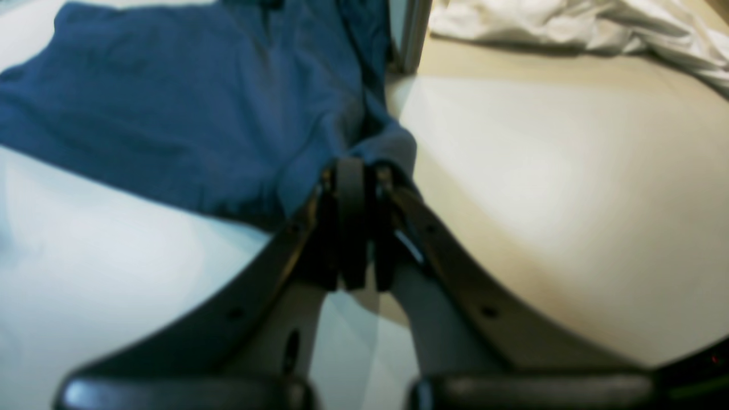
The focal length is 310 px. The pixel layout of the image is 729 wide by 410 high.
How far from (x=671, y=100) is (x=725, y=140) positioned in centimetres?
7.7

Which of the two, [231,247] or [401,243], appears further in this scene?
[231,247]

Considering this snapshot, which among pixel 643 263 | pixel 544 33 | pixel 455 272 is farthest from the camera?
pixel 544 33

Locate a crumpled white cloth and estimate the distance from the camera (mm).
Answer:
(569, 23), 448 mm

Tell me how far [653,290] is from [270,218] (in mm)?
332

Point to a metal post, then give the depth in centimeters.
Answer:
(412, 34), 36.2 centimeters

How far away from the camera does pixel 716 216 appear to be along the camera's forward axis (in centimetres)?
31.1

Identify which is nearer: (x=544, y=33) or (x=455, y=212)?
(x=455, y=212)

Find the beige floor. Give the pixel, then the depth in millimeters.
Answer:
[540,171], 330 millimeters

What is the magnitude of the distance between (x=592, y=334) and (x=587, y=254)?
0.237 feet

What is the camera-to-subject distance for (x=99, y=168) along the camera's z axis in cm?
27.1

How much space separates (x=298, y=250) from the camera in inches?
2.99

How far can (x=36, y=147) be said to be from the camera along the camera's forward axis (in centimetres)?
27.7

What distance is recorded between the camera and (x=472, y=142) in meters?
0.349

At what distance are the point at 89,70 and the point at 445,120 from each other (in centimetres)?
37.0

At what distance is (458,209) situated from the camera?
0.983ft

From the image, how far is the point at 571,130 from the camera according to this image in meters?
0.368

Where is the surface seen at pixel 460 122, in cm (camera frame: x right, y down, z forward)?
(11.1, -9.7, 36.5)

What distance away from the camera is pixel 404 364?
22.6 cm

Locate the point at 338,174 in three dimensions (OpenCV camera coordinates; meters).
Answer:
(-0.009, -0.010, 0.103)

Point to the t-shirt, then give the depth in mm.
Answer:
(171, 102), 294 mm
